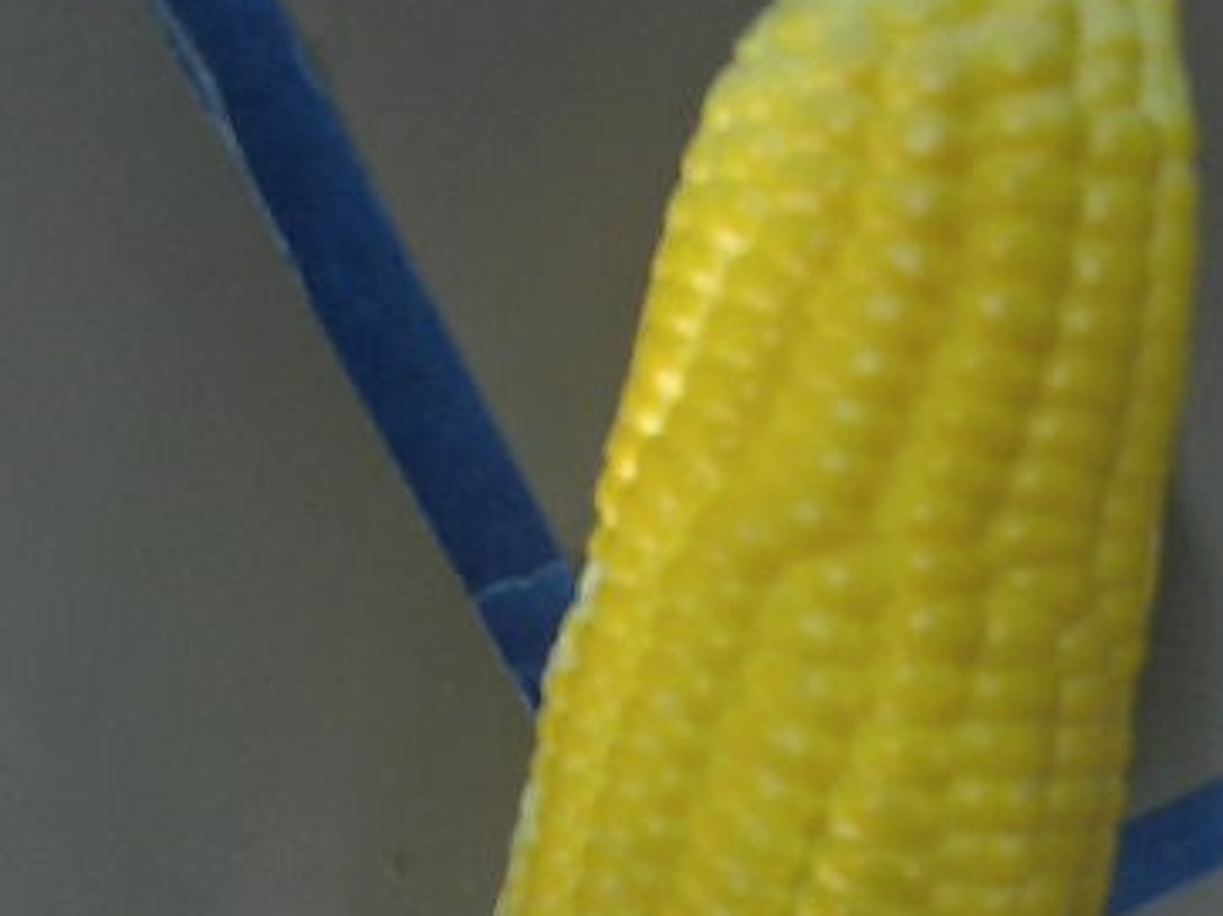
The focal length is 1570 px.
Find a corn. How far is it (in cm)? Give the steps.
Location: (849, 806)
Edges: (585, 559), (1139, 670)
Size in the image = sqrt((1139 - 585)**2 + (670 - 559)**2) = 565 px
Physical size ~ 4.4 cm
Depth = focal length * physical size / size in the image = 1570 * 4.4 / 565 = 12.2 cm
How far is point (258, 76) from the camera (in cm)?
13.6
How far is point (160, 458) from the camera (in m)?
0.145
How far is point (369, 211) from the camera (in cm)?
14.0
